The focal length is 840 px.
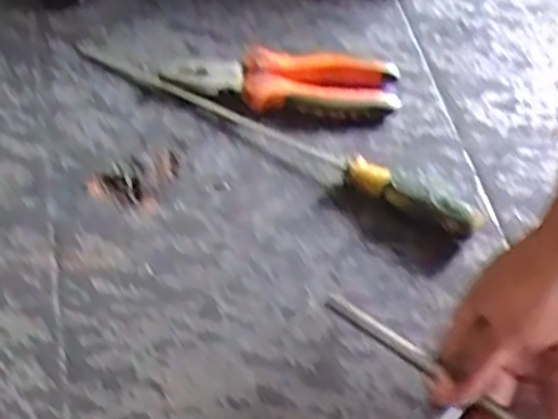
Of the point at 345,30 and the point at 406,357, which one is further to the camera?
the point at 345,30

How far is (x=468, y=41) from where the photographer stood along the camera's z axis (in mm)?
666

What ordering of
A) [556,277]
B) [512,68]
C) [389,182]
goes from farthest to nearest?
[512,68], [389,182], [556,277]

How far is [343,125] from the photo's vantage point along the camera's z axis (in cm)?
60.4

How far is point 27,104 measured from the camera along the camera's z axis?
62.1 centimetres

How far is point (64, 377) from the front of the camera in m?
0.51

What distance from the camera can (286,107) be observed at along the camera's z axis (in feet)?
1.99

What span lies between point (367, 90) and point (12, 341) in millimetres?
302

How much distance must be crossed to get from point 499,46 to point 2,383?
44.2 centimetres

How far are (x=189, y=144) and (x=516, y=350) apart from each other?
0.952ft

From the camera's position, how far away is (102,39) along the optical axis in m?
0.65

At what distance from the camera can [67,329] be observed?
20.64 inches

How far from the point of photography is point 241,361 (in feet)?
1.68

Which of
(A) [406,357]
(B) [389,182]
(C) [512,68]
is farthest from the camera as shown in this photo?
(C) [512,68]

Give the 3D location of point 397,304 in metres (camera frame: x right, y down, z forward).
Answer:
(0.076, 0.061, 0.535)

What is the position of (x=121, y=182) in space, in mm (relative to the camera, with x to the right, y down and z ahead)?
(-110, -19, 589)

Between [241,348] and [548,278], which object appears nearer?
[548,278]

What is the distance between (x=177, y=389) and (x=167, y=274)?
8.0 cm

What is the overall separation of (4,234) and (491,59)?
15.18 inches

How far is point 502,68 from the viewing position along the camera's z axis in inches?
25.57

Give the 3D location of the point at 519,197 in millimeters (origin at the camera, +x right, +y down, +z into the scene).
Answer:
(166, -8, 579)

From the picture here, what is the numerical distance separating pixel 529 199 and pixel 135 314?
0.908ft

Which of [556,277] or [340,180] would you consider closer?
[556,277]
